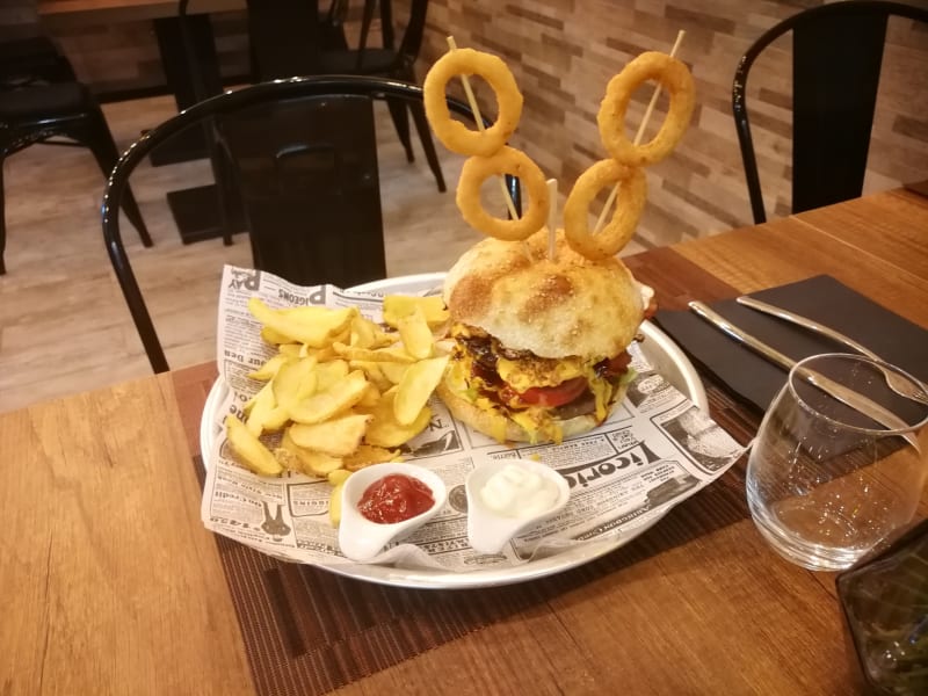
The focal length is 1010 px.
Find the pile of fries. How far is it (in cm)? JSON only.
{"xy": [340, 388], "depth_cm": 62.3}
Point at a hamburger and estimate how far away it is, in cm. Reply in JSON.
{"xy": [539, 338], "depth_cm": 63.4}
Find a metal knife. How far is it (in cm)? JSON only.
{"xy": [805, 372], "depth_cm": 57.0}
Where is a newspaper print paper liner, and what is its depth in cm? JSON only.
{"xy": [447, 536], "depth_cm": 57.2}
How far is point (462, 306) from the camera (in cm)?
65.1
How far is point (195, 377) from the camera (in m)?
0.68
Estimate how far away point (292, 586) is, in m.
0.54
